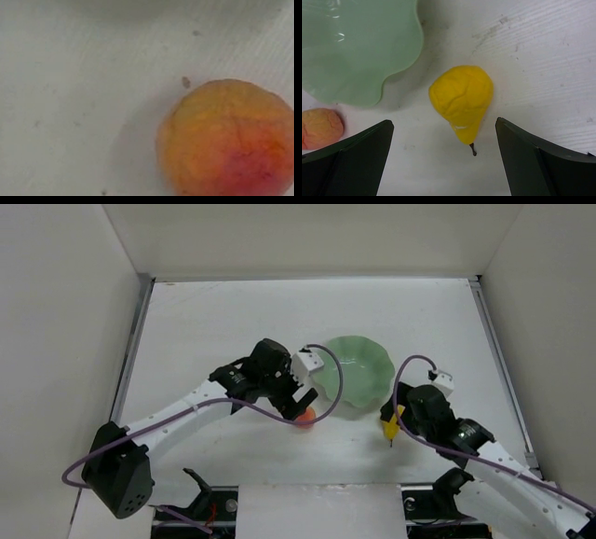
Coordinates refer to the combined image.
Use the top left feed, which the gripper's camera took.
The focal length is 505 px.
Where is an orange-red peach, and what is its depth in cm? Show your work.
Pixel: (231, 151)
Edges: (178, 104), (283, 194)
Size in pixels = √((283 − 178)² + (194 − 104)²) = 138 px
True size ≈ 5.7 cm
Depth = focal length × true size ÷ size in pixels = 505 × 5.7 ÷ 138 = 20.9 cm
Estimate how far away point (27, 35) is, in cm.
24.6
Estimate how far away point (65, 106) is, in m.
0.252
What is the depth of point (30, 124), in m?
0.253
